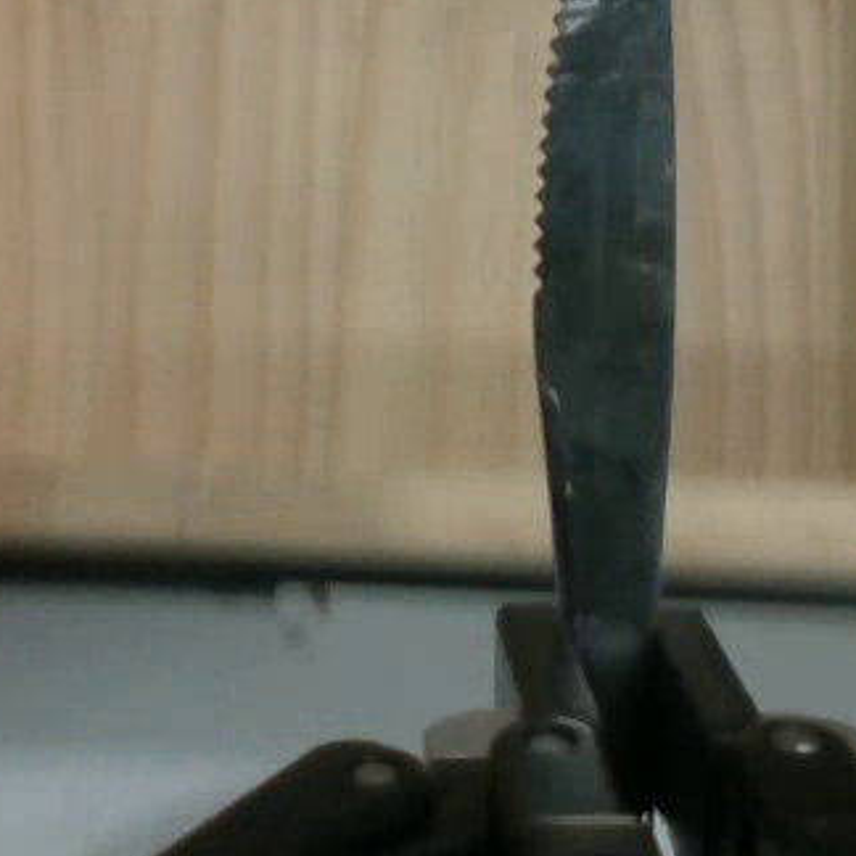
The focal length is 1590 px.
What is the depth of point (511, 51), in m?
0.43
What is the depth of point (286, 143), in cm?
43.2
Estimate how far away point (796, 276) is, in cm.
41.8
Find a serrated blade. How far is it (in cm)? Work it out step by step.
Location: (608, 173)
Endpoints: (541, 252), (676, 255)
Size in pixels = √((676 - 541)² + (255 - 252)²) = 135 px
Actual size ≈ 1.4 cm
Depth = focal length × actual size / size in pixels = 1590 × 1.4 / 135 = 16.5 cm
